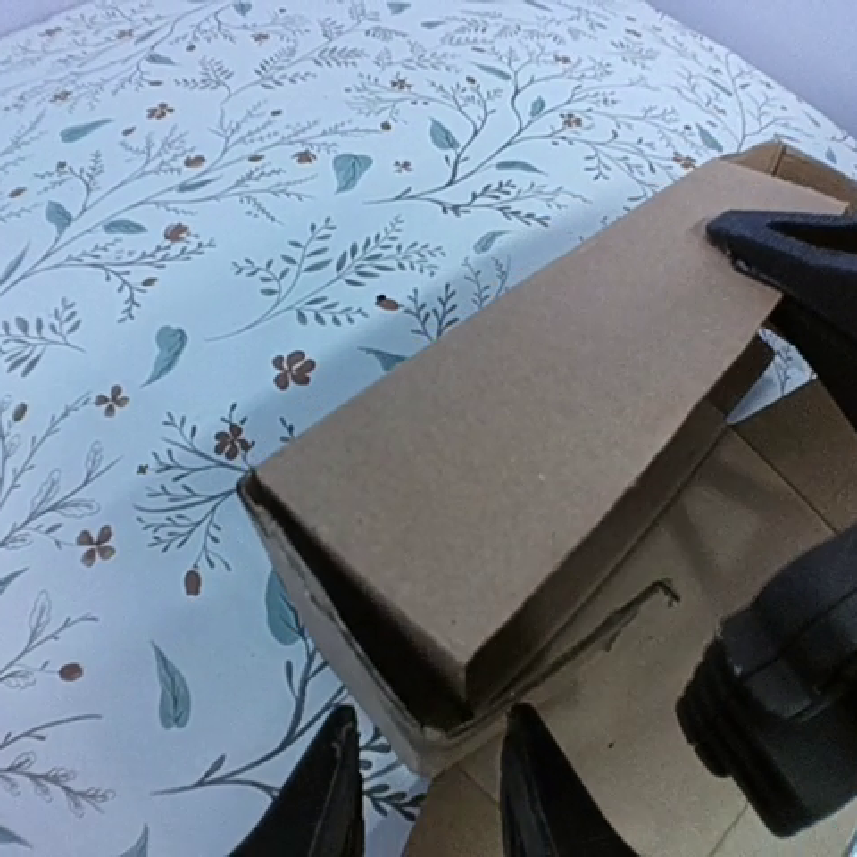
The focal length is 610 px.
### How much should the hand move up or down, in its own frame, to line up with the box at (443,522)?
Up 1.4 in.

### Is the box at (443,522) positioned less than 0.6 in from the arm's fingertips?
No.

